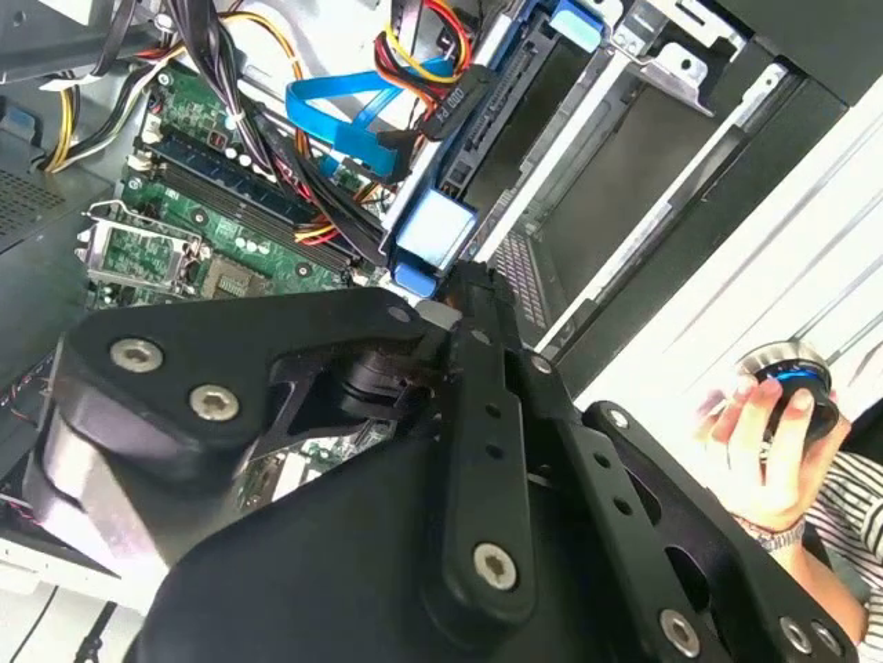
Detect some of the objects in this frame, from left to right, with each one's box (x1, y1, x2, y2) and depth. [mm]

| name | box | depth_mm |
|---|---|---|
| multicolored wire bundle | [39, 86, 80, 173] | 334 |
| green motherboard | [90, 68, 355, 308] | 381 |
| multicolored wire bundle | [139, 11, 309, 155] | 298 |
| green motherboard | [237, 420, 395, 511] | 444 |
| blue flat cable | [286, 58, 453, 177] | 165 |
| multicolored wire bundle | [295, 182, 381, 246] | 303 |
| blue flat cable | [352, 87, 403, 128] | 286 |
| multicolored wire bundle | [374, 0, 473, 112] | 181 |
| silver wristwatch | [734, 517, 806, 552] | 466 |

